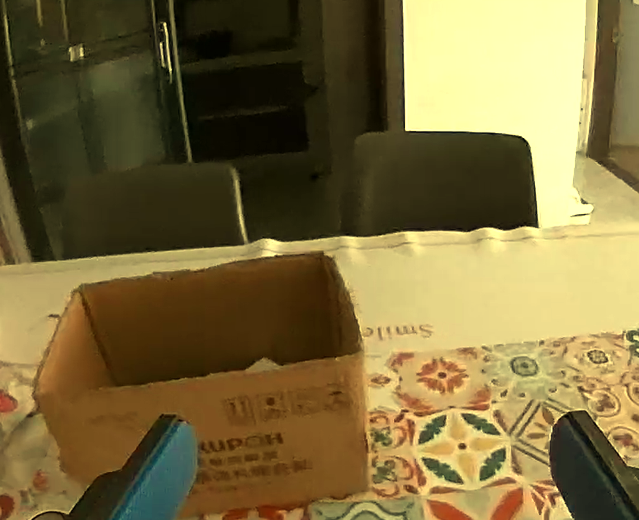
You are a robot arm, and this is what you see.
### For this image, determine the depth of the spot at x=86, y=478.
~33.5 cm

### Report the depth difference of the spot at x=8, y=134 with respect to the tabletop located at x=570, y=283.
~100.4 cm

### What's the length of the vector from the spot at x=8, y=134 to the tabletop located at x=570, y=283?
~190.4 cm

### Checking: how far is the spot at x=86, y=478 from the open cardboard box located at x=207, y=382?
~14.4 cm

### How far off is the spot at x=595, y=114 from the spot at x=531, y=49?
~244.5 cm

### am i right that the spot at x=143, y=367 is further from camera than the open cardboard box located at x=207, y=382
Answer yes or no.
yes

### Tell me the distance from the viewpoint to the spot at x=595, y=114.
~335.0 cm

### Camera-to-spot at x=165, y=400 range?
~30.7 cm

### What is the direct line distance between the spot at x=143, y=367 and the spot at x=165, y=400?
~17.3 cm

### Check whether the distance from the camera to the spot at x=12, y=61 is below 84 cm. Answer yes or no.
no

